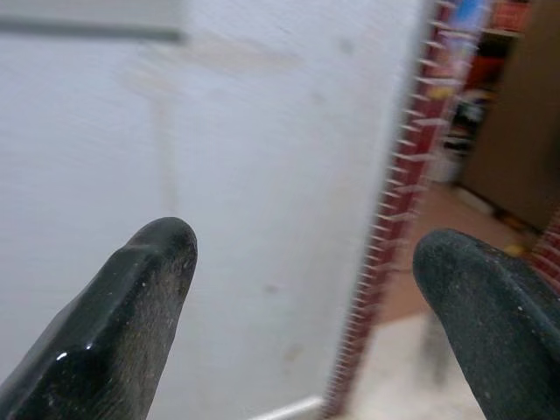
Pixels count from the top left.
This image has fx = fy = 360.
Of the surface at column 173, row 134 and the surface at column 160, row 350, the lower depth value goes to the surface at column 160, row 350.
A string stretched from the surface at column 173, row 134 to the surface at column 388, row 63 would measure 9.0 inches.
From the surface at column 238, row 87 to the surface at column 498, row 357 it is 12.1 inches.
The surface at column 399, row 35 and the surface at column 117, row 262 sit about 14.4 inches from each other.
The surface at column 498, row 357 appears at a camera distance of 2.7 inches.
